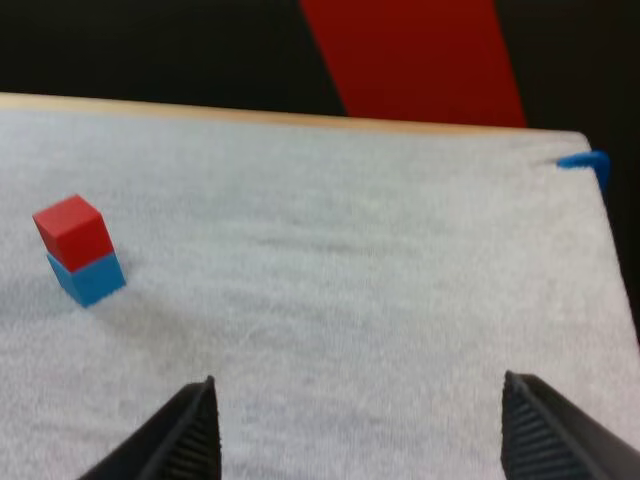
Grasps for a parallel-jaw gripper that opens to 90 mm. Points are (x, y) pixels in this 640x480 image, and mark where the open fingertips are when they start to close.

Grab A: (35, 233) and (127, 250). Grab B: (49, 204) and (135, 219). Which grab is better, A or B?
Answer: A

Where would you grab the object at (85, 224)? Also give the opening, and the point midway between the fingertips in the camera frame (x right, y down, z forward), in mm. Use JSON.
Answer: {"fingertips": [[40, 262], [112, 228]], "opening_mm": 62, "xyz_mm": [-203, -3, 501]}

